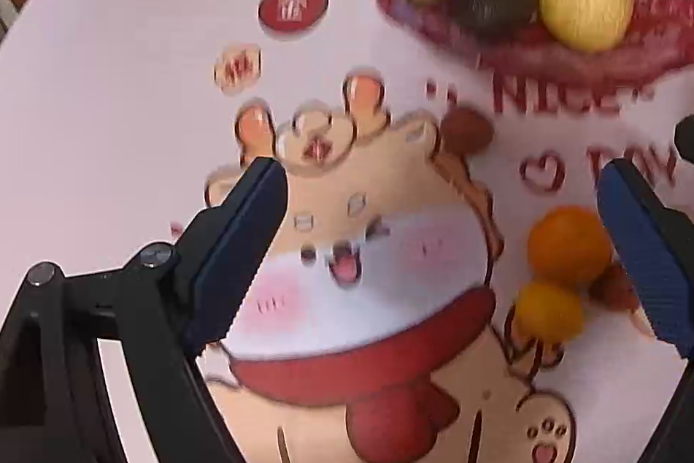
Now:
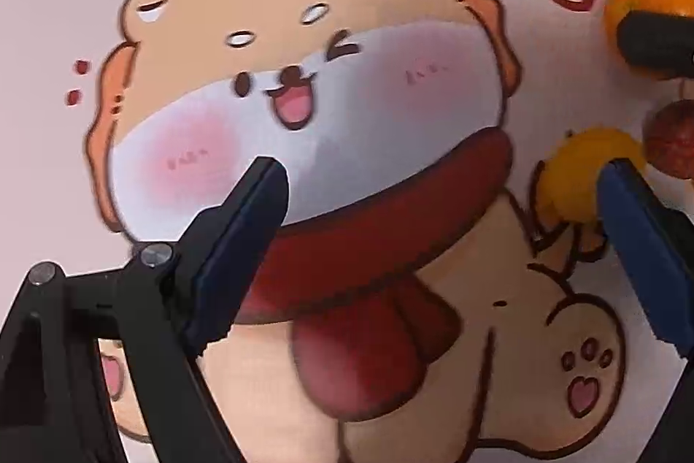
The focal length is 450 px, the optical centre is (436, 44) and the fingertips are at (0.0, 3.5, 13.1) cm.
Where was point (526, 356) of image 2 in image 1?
[503, 429]
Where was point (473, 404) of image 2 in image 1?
[467, 459]
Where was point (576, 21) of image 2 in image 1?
[545, 203]
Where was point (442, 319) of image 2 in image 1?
[446, 405]
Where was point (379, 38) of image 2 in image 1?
[403, 223]
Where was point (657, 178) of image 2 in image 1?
[600, 311]
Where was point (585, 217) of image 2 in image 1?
[542, 342]
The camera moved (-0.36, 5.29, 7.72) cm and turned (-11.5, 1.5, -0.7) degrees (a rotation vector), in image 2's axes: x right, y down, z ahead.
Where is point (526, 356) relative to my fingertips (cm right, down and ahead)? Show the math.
In image 1: (503, 429)
Lens distortion: too large to triangulate
Depth by eye ≈ 12.5 cm
Right of the camera ≈ 3.1 cm
Down from the camera ≈ 10.7 cm
Offset = (right, down, depth) - fingertips = (3.1, 10.7, 12.5) - (0.0, 3.5, 13.1) = (3.1, 7.2, -0.6) cm
Is that point where the fingertips would close? no
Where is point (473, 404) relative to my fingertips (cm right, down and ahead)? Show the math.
In image 1: (467, 459)
Lens distortion: too large to triangulate
Depth by eye ≈ 11.5 cm
Right of the camera ≈ 1.3 cm
Down from the camera ≈ 12.1 cm
Offset = (right, down, depth) - fingertips = (1.3, 12.1, 11.5) - (0.0, 3.5, 13.1) = (1.3, 8.6, -1.6) cm
Is that point where the fingertips would close? no
